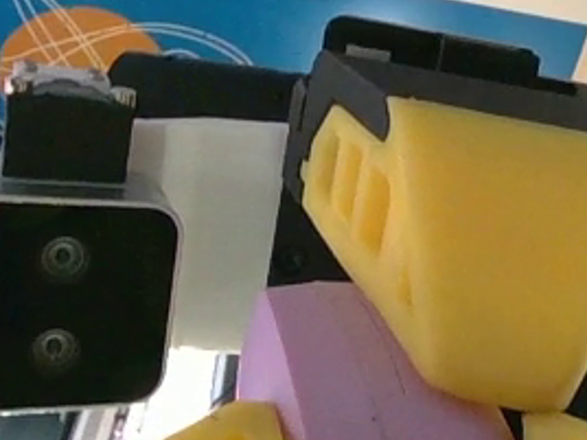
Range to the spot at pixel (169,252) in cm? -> 17.8
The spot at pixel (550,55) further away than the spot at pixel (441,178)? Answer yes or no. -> yes
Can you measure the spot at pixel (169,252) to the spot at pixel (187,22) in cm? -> 57.2
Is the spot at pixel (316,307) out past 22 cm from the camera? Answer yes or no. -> no
